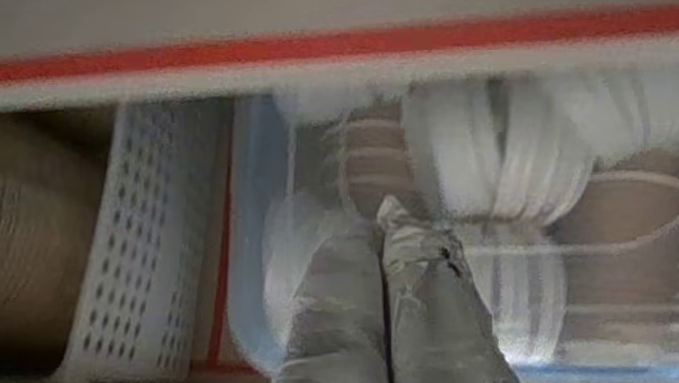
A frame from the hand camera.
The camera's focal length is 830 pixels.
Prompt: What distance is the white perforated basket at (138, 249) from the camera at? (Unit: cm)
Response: 55.7

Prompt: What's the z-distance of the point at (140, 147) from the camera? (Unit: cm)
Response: 55.0

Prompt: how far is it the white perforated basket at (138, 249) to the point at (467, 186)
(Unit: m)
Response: 0.240

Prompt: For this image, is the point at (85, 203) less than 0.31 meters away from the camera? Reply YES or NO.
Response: NO

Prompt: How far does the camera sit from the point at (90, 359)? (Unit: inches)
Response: 20.3

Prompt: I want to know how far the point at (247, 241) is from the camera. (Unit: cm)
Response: 45.0

